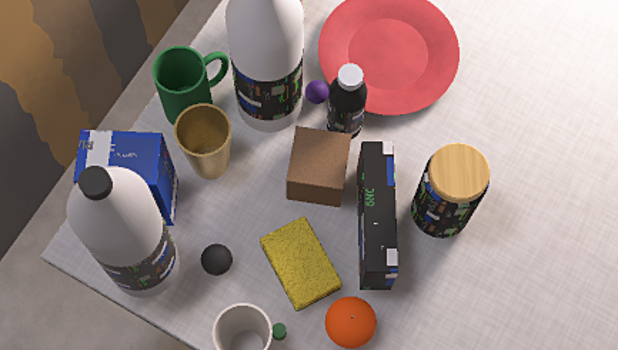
The box at 317,166 appears at a camera distance of 111.9 cm.
From where the picture was taken, the bottle at 347,100 is about 110.2 cm away.
Straight-line distance, the box at 317,166 to the cup at 243,335: 22.8 cm.
Between the point at 14,243 and the cup at 243,335, the one closer to the camera is the cup at 243,335.
